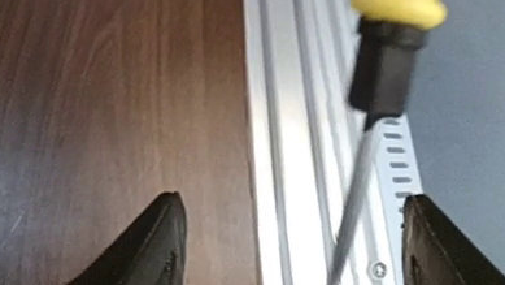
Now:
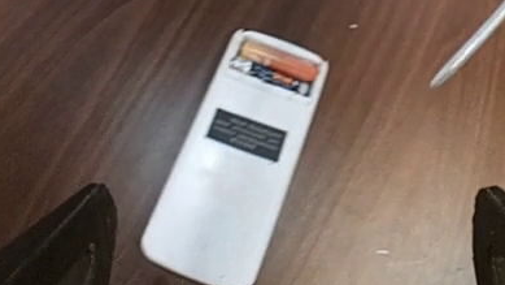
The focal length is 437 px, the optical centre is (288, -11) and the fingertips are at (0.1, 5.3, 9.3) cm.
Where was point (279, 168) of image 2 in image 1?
out of view
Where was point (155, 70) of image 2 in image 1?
out of view
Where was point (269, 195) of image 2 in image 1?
out of view
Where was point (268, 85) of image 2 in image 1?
out of view
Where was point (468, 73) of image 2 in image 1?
[129, 61]
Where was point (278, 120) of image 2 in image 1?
out of view
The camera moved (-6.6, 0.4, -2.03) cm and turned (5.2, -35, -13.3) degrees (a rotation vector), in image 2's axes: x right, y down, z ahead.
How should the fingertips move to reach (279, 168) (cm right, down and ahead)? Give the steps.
Match in image 1: out of view, so can't triangulate
Depth by eye ~ 19.6 cm
Right of the camera ~ -0.4 cm
Down from the camera ~ 8.5 cm
Offset = (right, down, depth) - fingertips = (-0.4, 8.5, 19.6) - (0.1, 5.3, 9.3) = (-0.5, 3.2, 10.3) cm
Would closing now pinch that exact spot? no
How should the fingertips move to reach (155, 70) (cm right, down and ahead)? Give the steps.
Match in image 1: out of view, so can't triangulate
Depth by eye ~ 23.3 cm
Right of the camera ~ -7.4 cm
Down from the camera ~ 4.5 cm
Offset = (right, down, depth) - fingertips = (-7.4, 4.5, 23.3) - (0.1, 5.3, 9.3) = (-7.5, -0.8, 14.0) cm
Would closing now pinch that exact spot? no
